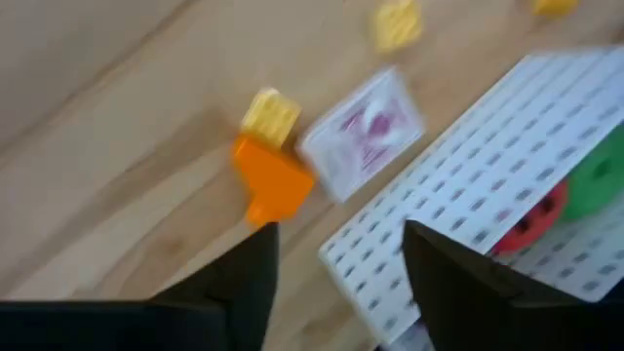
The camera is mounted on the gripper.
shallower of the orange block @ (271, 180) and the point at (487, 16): the orange block @ (271, 180)
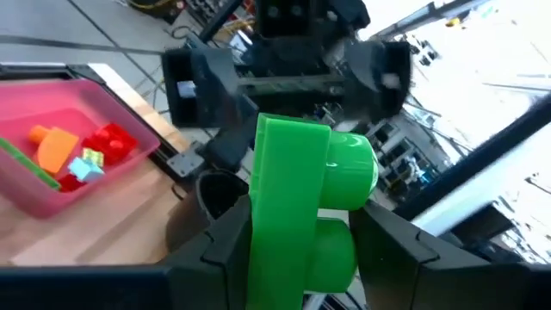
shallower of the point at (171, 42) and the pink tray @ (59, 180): the pink tray @ (59, 180)
